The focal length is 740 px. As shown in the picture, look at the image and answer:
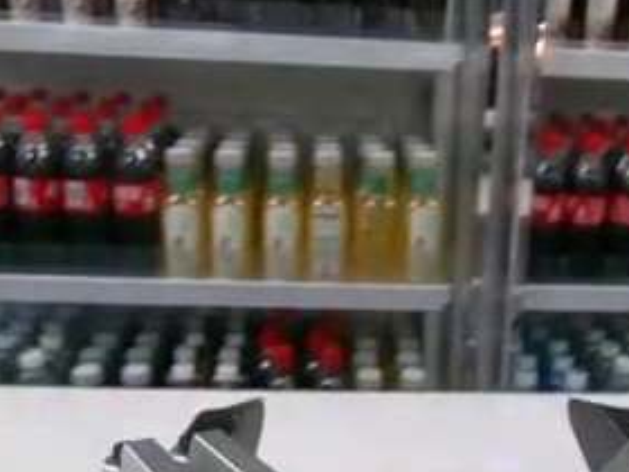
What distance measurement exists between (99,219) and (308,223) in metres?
0.30

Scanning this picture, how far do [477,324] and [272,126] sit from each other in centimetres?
57.3

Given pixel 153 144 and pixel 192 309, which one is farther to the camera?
pixel 192 309

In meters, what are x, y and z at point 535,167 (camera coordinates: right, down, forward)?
(0.336, -0.103, 1.099)

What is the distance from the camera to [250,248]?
44.24 inches

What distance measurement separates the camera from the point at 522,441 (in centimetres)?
51.6

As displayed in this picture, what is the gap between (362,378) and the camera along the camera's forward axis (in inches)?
45.43

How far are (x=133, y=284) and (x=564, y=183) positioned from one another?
0.67 meters

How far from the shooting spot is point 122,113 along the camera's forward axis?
121.2 cm

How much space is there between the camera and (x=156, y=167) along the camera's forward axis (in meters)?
1.11

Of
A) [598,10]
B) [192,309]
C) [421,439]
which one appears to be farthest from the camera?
[192,309]

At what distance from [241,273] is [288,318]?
7.83 inches

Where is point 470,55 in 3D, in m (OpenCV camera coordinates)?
(0.225, -0.259, 1.048)

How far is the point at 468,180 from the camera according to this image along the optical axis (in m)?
1.06

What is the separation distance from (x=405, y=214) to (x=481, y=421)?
602 millimetres

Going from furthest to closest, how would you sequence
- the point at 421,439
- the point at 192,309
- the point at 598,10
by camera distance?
the point at 192,309, the point at 598,10, the point at 421,439

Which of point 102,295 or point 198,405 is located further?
point 102,295

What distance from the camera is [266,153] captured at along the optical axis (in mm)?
1162

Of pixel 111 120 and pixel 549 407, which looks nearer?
pixel 549 407

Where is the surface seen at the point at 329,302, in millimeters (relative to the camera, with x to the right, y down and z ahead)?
(24, 99, 1109)

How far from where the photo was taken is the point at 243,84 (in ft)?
4.62

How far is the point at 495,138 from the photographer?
0.97 meters

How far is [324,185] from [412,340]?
1.169 ft
